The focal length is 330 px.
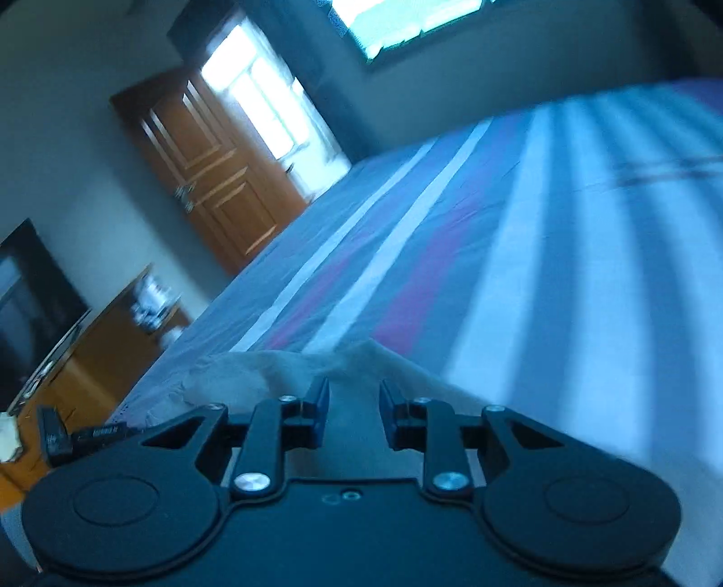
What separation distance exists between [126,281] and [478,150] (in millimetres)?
1921

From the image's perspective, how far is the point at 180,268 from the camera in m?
1.944

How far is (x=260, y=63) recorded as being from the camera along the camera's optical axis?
2.728 metres

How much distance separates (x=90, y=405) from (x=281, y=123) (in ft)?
10.701

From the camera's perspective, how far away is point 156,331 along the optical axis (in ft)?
5.338

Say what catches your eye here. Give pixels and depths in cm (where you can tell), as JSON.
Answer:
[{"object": "wooden door", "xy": [217, 181], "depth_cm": 200.6}, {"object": "bed cover", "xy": [497, 249], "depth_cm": 35.8}, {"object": "wooden cabinet", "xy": [104, 361], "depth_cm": 126.9}, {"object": "pants", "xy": [253, 379]}, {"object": "dark screen", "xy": [32, 307]}]

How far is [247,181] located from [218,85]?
33.73 inches

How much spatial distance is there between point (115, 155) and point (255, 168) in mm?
1008

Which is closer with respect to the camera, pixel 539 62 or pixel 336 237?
pixel 336 237

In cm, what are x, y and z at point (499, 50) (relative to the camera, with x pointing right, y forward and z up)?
(70.7, 114.1, 123.0)

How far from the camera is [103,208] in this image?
1556 mm

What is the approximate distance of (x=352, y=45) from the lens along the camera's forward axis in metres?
1.458

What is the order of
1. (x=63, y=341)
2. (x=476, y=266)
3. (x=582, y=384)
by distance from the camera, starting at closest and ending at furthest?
(x=582, y=384), (x=476, y=266), (x=63, y=341)

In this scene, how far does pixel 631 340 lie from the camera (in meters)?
0.182

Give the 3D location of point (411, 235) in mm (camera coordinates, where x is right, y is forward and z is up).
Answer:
(90, 494, 109)

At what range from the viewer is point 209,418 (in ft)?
0.270

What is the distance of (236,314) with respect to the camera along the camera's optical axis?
63.1 cm

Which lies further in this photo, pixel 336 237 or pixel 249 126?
pixel 249 126
